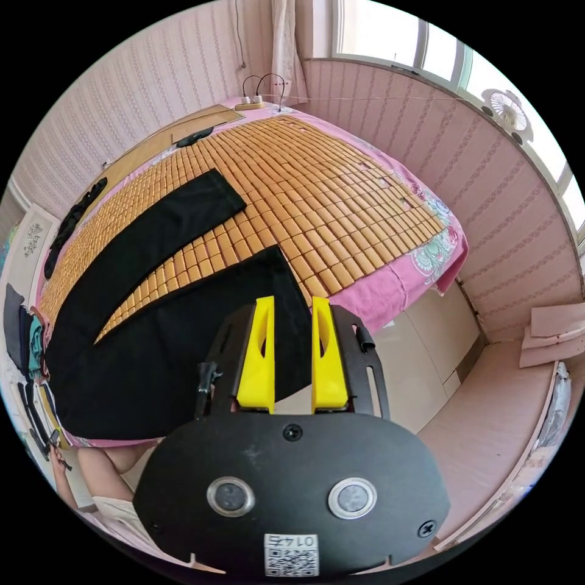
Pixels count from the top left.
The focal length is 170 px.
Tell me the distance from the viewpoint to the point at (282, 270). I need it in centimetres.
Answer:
24.4 centimeters
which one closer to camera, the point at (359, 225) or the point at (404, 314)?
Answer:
the point at (359, 225)
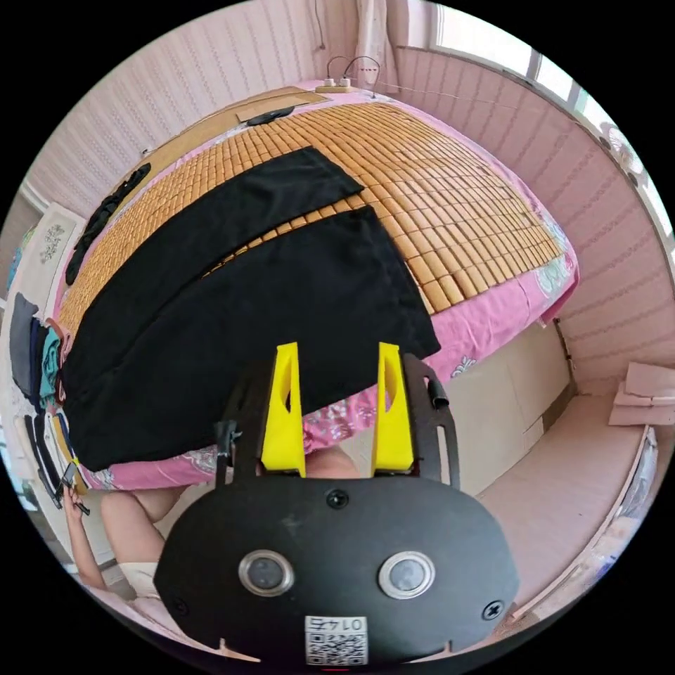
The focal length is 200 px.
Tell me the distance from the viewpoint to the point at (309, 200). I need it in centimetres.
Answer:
25.0 centimeters
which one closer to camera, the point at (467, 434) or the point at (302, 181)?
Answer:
the point at (302, 181)
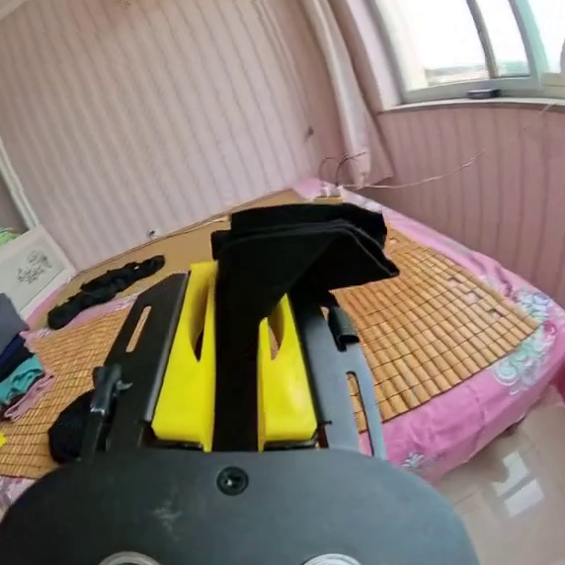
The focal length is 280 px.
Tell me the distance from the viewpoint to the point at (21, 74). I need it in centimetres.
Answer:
103.0 centimeters
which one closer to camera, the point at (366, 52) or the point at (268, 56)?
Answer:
the point at (366, 52)
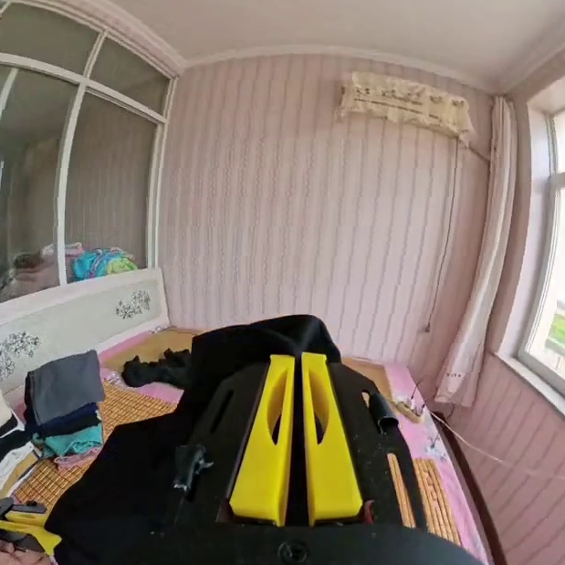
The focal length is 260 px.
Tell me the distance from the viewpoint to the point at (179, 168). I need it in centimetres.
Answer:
192.6 centimeters
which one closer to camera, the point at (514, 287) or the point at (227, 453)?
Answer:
the point at (227, 453)
